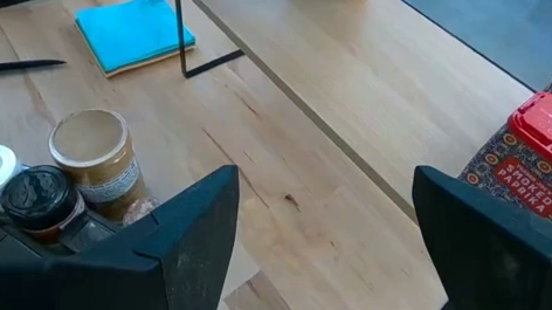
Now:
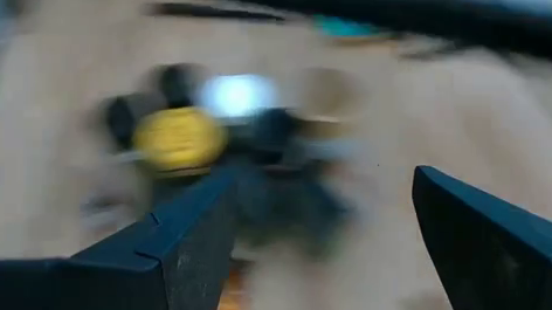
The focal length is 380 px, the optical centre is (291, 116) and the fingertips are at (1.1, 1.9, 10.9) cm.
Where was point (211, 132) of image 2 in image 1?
out of view
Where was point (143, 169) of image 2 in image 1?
out of view
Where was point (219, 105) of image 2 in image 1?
out of view
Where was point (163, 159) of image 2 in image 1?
out of view
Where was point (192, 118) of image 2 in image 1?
out of view
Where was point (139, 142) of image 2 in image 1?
out of view
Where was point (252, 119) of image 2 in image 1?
[1, 189]
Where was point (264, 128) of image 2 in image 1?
[16, 193]
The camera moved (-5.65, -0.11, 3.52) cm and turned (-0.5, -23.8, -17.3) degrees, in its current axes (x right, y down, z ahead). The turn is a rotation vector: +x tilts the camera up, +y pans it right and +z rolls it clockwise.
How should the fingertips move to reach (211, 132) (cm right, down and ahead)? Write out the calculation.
Match in image 1: out of view, so can't triangulate
Depth ~ 29.2 cm
Right of the camera = (x - centre x) * depth / focal length = (211 - 291) * 29.2 / 380 = -6.1 cm
Down from the camera = (y - centre y) * depth / focal length = (132 - 116) * 29.2 / 380 = 1.2 cm
From the fingertips = (right, down, depth) - fingertips = (-6.1, 1.2, 29.2) - (1.1, 1.9, 10.9) = (-7.2, -0.7, 18.3) cm
Would closing now pinch that exact spot? no
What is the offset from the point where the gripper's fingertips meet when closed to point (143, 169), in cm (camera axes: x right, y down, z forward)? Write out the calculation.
Match in image 1: out of view, so can't triangulate
Depth ~ 31.7 cm
Right of the camera ~ -12.5 cm
Down from the camera ~ 4.4 cm
From the fingertips = (right, down, depth) - fingertips = (-12.5, 4.4, 31.7) - (1.1, 1.9, 10.9) = (-13.6, 2.5, 20.8) cm
Would closing now pinch that exact spot? no
